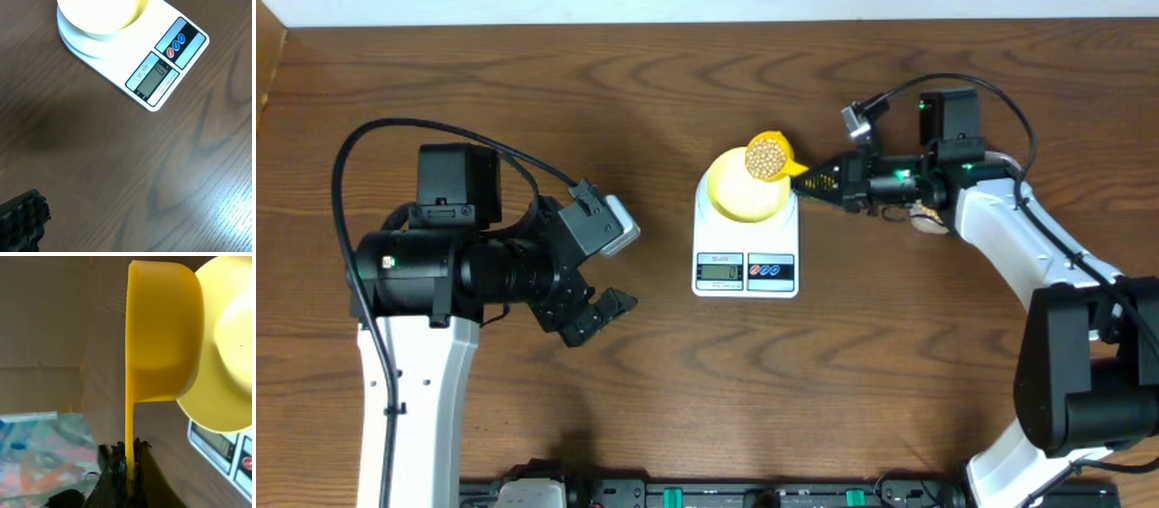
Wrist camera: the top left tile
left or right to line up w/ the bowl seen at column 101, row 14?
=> Easy: left.
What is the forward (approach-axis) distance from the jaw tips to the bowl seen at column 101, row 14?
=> About 28.0 cm, forward only.
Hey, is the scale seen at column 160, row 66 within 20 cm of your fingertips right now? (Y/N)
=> N
